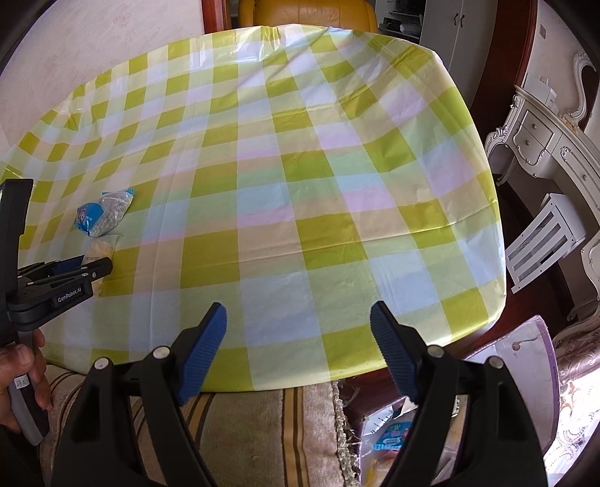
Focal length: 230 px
Where along the depth axis is the spot at (236, 410), counting from the camera?
127 millimeters
Where along the depth axis is the striped cushion at pixel (243, 430), counting from the camera?
112 millimeters
Where along the depth axis is the spot at (352, 437), counting from the camera?
138 millimeters
